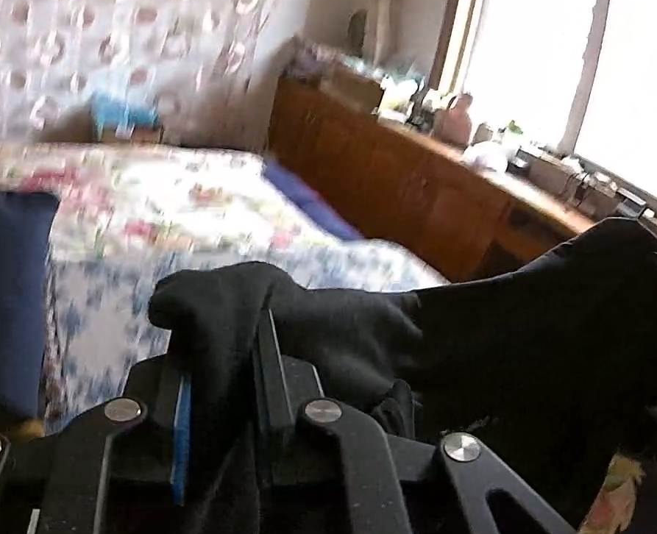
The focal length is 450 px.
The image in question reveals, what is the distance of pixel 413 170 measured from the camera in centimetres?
184.7

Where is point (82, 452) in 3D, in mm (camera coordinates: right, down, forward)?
(-37, 31, 62)

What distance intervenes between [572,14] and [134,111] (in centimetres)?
213.1

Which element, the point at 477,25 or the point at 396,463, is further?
the point at 477,25

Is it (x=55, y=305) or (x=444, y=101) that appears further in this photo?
(x=444, y=101)

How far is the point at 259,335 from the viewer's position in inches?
4.18

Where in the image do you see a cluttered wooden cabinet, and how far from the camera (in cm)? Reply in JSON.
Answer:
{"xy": [419, 168], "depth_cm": 182.3}

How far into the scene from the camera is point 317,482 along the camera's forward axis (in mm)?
69

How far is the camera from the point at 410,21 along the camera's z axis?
2.18 meters

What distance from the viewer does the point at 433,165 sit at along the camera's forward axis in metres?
1.77

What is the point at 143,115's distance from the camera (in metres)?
1.94

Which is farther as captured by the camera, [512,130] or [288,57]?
[288,57]

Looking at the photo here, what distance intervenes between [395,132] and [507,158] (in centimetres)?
50.3

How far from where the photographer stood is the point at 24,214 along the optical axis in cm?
32.9

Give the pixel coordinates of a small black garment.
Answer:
(491, 307)

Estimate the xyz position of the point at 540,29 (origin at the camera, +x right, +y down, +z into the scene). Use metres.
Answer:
(1.059, -1.042, 1.776)

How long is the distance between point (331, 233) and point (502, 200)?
0.68 metres

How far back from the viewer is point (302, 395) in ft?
0.29

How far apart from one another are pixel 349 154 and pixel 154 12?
45.27 inches
